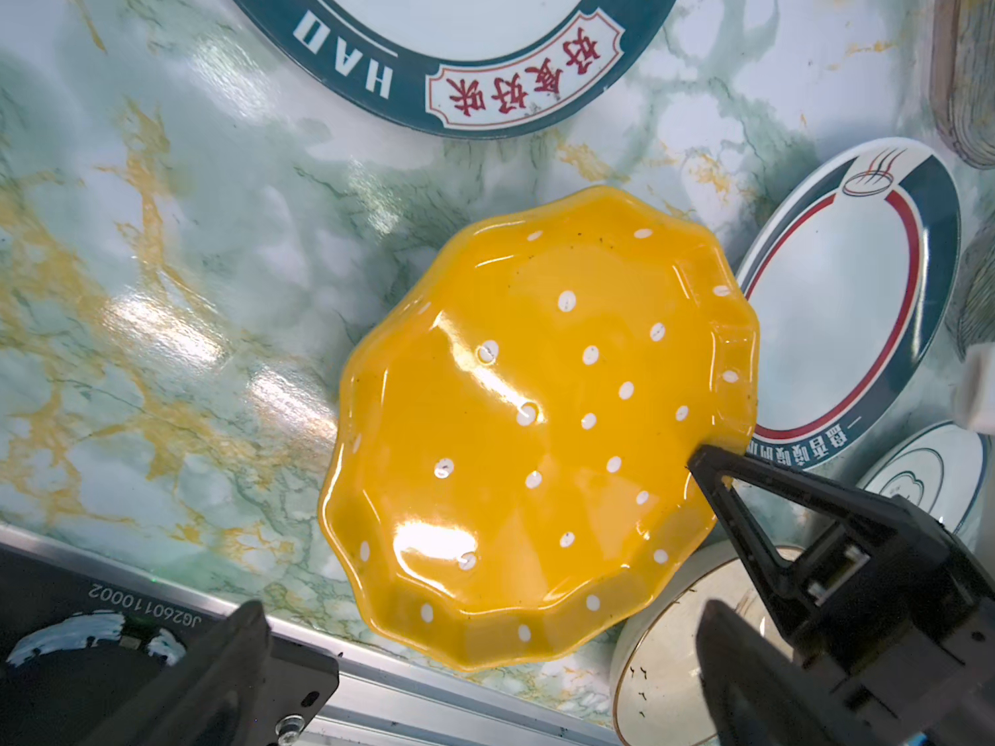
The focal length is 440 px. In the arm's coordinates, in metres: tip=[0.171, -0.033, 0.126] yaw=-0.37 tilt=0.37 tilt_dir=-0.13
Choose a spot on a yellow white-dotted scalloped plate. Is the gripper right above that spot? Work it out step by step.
Yellow white-dotted scalloped plate: pixel (539, 390)
Where the gripper would land: (390, 425)
Error right in the image ≈ 0.065 m
Error up in the image ≈ 0.004 m
Image right, in the arm's axes = (cos(yaw), sin(yaw)) = (cos(-0.37), sin(-0.37)) = (0.932, -0.362)
Image up, in the arm's axes = (-sin(yaw), cos(yaw)) = (0.362, 0.932)
Move = error right * image right + error up * image up = 0.065 * (0.932, -0.362) + 0.004 * (0.362, 0.932) = (0.062, -0.020) m
Target = tip + move = (0.171, -0.033) + (0.062, -0.020) = (0.233, -0.053) m
Distance to move = sqrt(0.062^2 + (-0.020)^2) = 0.065 m
Lined up (within 0.02 m)? 0.065 >= 0.02, so no
